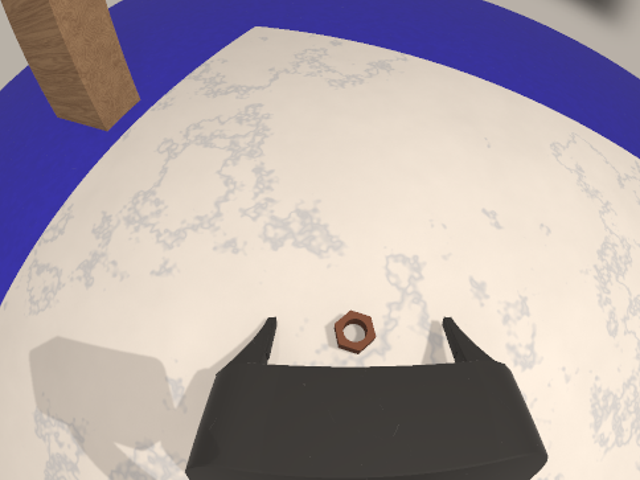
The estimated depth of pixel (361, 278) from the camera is 0.185m.
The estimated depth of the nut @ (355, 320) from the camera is 0.166m.
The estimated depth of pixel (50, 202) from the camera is 1.278m.
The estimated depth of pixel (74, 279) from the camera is 0.184m.
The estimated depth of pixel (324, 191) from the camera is 0.218m.
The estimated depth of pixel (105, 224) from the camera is 0.207m.
